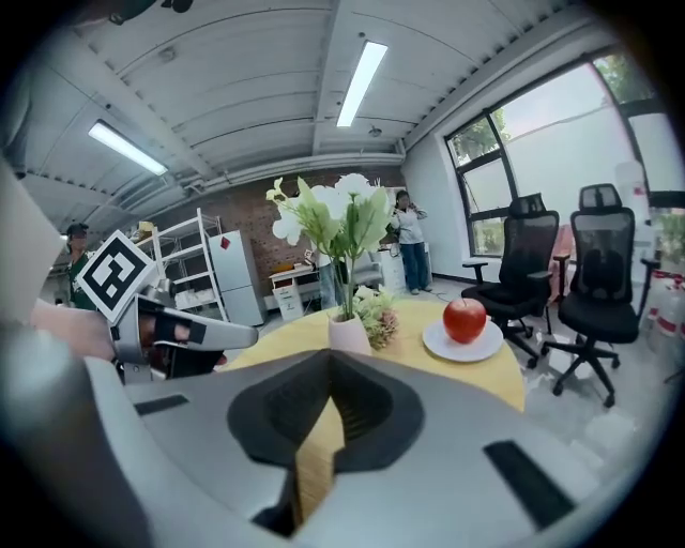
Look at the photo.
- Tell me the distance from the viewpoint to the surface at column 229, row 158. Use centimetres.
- Around 212.3 centimetres
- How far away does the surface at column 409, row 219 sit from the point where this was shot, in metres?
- Around 2.183 metres
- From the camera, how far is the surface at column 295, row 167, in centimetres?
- Around 239.8 centimetres
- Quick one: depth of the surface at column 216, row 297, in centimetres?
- Around 211.2 centimetres
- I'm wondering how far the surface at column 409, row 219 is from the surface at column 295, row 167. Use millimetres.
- Around 2021 millimetres
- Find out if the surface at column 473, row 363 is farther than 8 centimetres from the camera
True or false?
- True
